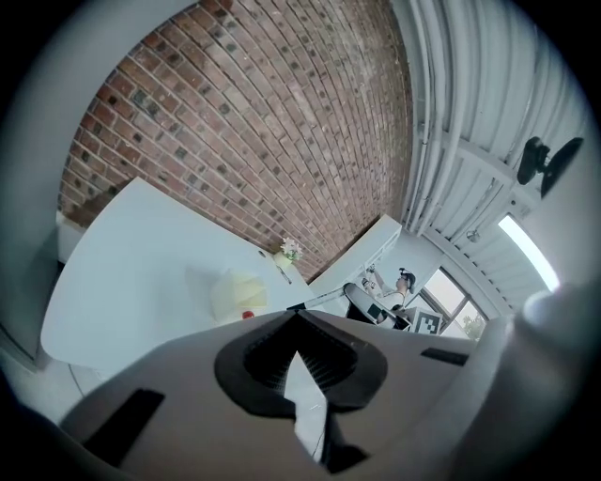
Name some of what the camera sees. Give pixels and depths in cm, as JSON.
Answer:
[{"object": "holder", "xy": [234, 293], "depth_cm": 28.4}]

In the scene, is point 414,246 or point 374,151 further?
point 414,246

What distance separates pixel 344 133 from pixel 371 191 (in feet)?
2.281

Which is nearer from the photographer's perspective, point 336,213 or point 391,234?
point 336,213

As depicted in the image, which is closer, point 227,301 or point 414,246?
point 227,301

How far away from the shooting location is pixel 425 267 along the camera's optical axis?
6.739 ft

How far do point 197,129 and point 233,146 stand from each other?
156 mm

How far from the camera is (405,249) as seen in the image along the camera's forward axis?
2333mm

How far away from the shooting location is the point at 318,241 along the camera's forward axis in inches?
50.97

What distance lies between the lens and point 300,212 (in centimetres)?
94.4

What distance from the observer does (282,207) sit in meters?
0.831

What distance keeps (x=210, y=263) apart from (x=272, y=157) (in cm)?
53.2

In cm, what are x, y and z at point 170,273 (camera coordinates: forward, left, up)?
(26.5, 30.5, -7.9)

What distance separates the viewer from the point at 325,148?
712 millimetres

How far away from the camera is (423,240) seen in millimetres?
2204

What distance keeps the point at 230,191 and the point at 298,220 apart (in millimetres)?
491

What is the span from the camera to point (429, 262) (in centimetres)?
204.3

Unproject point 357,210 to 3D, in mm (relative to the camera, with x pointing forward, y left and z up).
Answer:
(1303, -571, 289)
